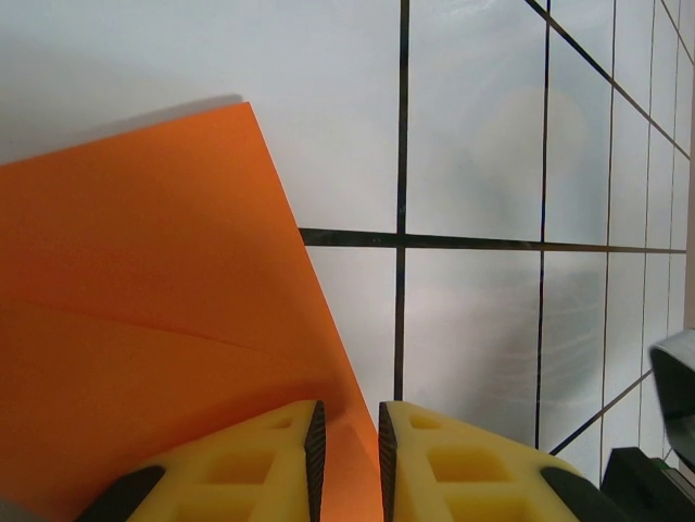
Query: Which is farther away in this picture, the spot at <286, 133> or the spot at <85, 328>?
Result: The spot at <286, 133>
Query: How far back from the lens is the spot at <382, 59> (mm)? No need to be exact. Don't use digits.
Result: One hundred thirteen millimetres
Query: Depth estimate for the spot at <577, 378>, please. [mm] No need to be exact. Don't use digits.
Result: Two hundred twenty-nine millimetres
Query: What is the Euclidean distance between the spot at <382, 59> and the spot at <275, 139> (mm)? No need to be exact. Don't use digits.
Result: Forty-four millimetres
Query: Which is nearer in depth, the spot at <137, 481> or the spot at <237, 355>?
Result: The spot at <137, 481>
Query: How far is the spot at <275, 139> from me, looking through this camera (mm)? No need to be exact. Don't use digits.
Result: Ninety-one millimetres
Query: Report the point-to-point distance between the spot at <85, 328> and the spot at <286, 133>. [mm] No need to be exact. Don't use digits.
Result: Fifty-four millimetres
